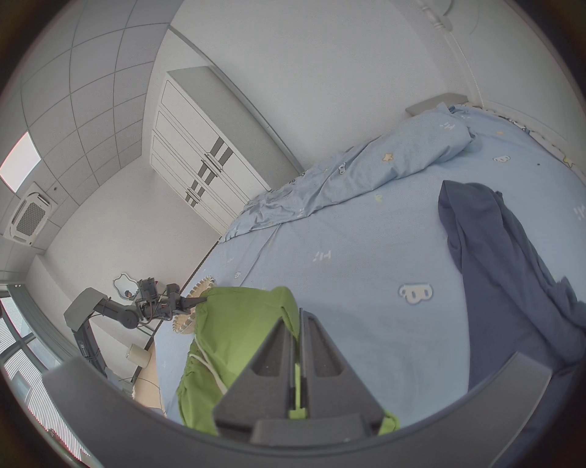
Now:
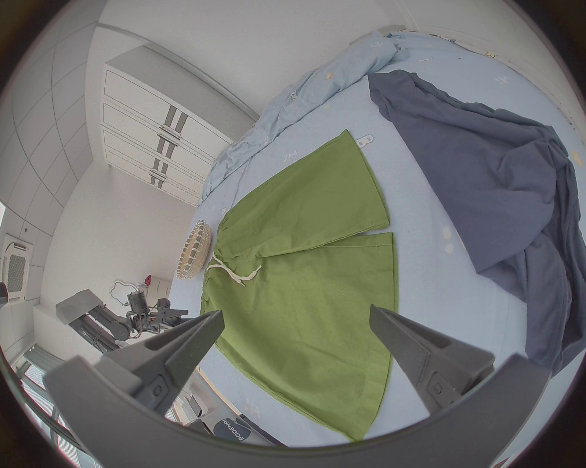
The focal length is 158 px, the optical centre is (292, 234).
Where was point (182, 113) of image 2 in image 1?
[228, 148]
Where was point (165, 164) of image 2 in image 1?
[202, 189]
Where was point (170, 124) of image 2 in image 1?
[215, 154]
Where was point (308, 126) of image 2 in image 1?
[351, 220]
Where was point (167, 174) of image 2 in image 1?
[202, 198]
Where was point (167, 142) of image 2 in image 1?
[208, 169]
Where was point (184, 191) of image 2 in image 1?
[214, 218]
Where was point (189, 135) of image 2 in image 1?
[230, 170]
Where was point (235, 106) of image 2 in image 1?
[281, 152]
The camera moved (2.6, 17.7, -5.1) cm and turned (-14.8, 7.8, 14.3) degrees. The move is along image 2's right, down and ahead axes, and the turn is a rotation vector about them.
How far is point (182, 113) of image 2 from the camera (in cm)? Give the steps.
Match in image 1: (228, 148)
Lens distortion: too large to triangulate
Depth: about 93.7 cm
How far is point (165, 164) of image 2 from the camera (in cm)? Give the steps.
Match in image 1: (202, 189)
Lens distortion: too large to triangulate
Depth: about 145.7 cm
